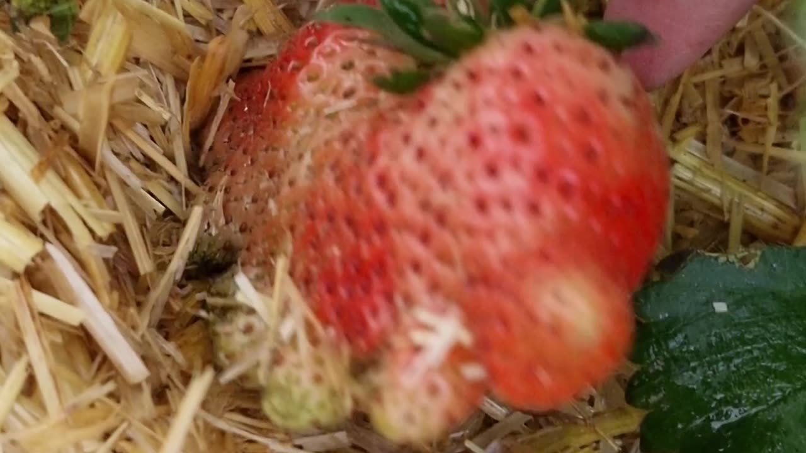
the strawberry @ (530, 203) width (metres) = 0.05
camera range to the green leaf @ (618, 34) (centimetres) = 21
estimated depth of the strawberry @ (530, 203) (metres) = 0.20
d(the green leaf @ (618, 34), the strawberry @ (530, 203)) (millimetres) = 32
